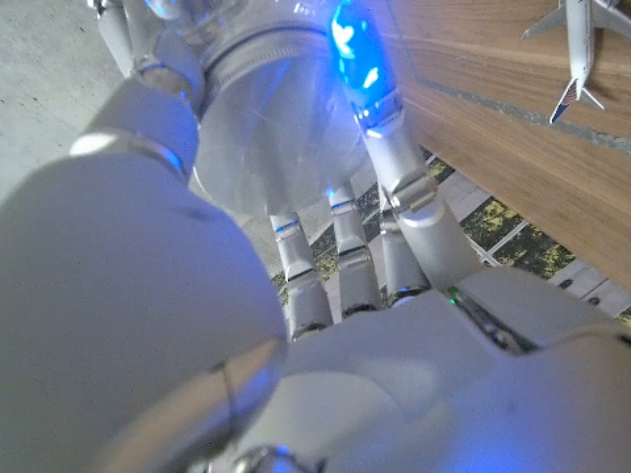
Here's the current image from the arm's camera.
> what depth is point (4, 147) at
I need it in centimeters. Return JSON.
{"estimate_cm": 78.1}
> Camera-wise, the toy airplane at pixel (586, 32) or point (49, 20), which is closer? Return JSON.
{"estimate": "toy airplane at pixel (586, 32)"}
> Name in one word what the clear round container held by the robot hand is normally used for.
Storage
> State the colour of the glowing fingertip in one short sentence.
The glowing fingertip is bright blue.
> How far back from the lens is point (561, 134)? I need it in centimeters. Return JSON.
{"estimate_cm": 33.9}
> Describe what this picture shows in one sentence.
A silver-grey robotic hand with a glowing blue fingertip holds a clear round container, near a wooden surface with a model airplane on it.
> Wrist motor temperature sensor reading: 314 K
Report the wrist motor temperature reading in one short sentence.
The wrist motor temperature reads 314 K.
